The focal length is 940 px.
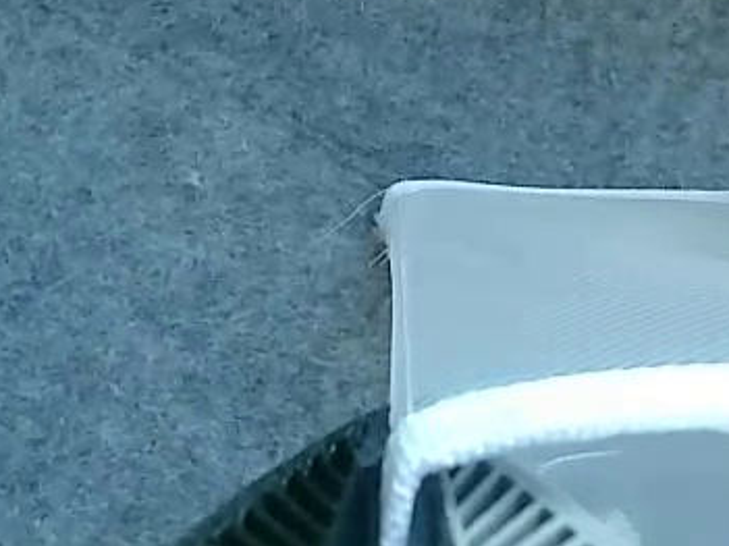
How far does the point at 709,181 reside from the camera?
29.3 cm

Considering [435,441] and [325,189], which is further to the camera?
[325,189]

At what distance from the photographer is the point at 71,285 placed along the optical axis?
300mm

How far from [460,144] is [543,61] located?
38 millimetres

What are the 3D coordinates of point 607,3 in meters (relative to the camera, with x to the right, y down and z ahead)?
(0.079, -0.088, 0.304)

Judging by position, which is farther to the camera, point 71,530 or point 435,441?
point 71,530

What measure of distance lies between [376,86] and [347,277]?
0.063 meters

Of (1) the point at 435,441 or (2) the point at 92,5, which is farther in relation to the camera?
(2) the point at 92,5

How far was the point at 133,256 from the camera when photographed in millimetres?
301

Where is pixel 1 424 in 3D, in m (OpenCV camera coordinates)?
(-0.111, 0.047, 0.295)

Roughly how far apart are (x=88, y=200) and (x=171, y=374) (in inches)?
2.43

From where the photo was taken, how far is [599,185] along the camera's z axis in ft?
0.971

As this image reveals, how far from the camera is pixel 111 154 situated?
0.307 metres

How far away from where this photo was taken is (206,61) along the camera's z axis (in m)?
0.310

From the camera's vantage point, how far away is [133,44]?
0.312 metres

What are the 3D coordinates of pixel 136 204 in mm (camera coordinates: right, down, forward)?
(-72, -22, 304)

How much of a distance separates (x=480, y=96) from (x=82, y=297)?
0.464 ft

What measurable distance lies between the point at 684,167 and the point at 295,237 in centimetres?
12.6

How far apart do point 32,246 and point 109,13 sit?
0.261ft

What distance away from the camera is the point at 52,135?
0.308 metres

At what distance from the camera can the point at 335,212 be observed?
300 millimetres
